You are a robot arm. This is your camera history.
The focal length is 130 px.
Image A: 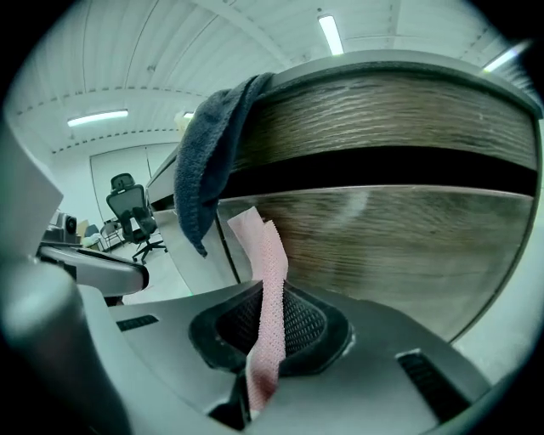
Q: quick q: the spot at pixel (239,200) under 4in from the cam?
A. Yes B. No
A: B.
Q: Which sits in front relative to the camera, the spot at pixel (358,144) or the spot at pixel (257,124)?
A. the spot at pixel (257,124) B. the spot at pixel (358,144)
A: B.
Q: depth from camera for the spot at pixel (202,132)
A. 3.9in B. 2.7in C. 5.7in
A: B.
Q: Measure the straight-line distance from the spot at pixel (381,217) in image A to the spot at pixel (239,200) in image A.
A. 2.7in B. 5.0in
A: B.
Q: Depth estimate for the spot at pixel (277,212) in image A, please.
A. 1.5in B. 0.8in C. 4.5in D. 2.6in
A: C.
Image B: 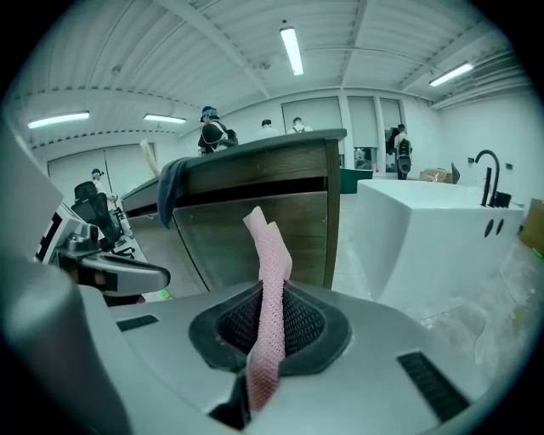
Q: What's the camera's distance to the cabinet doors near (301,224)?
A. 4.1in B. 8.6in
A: B.
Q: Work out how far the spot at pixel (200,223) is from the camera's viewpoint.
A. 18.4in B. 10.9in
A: B.
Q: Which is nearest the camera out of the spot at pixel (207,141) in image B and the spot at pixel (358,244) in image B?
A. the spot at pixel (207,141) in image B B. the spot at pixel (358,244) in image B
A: B.
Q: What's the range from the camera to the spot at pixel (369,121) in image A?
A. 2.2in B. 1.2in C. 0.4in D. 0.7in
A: A.
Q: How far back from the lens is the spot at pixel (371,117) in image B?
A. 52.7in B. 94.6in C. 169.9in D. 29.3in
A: B.
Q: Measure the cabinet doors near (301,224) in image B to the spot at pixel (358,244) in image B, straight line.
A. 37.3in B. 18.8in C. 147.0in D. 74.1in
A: A.
